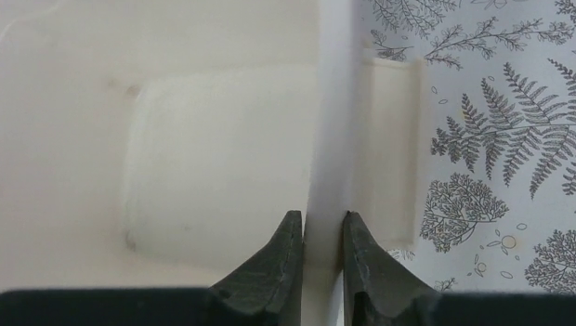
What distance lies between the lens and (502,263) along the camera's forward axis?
263 millimetres

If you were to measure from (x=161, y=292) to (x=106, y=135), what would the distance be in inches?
15.08

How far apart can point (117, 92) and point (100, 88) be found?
0.047 feet

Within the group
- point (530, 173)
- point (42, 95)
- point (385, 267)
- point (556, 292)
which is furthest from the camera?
point (42, 95)

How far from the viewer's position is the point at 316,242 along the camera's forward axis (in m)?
0.134

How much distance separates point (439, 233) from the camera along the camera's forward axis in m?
0.287

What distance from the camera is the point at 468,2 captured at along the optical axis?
0.310m

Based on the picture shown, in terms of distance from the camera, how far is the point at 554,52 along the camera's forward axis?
273mm

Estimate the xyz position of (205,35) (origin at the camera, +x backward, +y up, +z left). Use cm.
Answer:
(-30.9, 9.5, 6.0)

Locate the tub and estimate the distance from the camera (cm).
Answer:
(162, 130), 38.0 cm

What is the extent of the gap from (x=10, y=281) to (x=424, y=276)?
0.310 m

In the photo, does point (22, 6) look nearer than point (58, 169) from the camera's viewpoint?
Yes

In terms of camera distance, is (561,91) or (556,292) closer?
(556,292)

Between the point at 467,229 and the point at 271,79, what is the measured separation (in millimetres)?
195

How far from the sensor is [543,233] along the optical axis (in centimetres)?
25.5

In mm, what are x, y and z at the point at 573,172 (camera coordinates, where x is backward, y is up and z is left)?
(-253, -6, -194)

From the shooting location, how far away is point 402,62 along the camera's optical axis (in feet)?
1.065

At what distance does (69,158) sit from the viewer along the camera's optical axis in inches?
14.48
